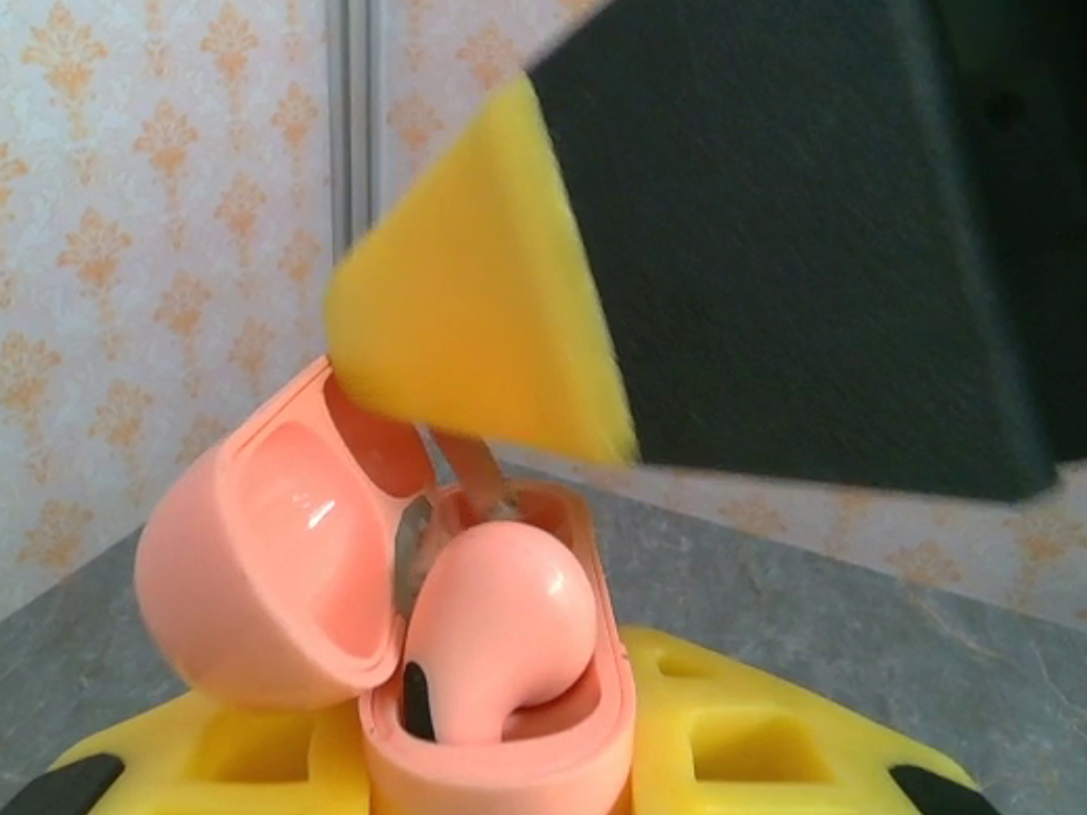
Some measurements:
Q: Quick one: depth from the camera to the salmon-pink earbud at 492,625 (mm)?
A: 59
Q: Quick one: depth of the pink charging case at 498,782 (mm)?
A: 54
